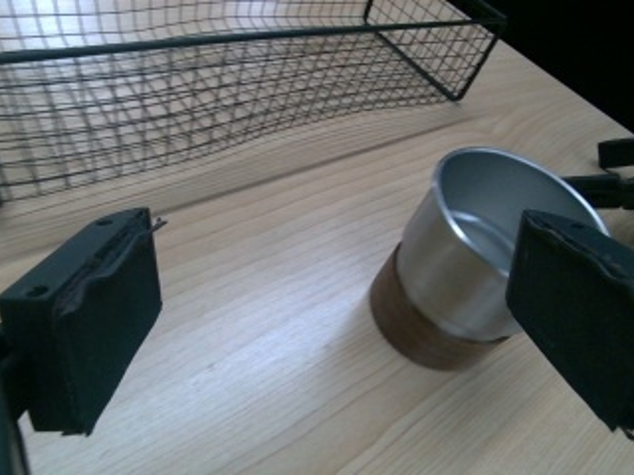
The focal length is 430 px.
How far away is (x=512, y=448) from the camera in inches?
7.92

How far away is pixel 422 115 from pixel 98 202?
0.264 meters

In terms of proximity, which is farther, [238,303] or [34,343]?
[238,303]

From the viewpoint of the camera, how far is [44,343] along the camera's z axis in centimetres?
6.3

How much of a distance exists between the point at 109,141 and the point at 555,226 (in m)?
0.247

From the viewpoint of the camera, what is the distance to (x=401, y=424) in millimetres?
195

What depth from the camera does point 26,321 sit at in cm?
6.3

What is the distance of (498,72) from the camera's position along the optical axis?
1.521 feet

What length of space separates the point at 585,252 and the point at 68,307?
9.0 cm

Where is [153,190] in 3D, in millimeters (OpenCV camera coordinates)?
(-93, -26, 241)

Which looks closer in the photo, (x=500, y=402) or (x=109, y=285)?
(x=109, y=285)

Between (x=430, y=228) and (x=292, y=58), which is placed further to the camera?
(x=292, y=58)

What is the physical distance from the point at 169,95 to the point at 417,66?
0.799ft

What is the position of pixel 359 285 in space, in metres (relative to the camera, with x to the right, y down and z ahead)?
(0.023, 0.027, 0.238)

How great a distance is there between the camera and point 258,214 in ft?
0.822

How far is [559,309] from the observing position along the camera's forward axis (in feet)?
0.283

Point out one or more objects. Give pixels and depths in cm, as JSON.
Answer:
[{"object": "cup", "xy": [472, 252], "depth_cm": 15.6}]

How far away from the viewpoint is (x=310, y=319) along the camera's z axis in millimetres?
216
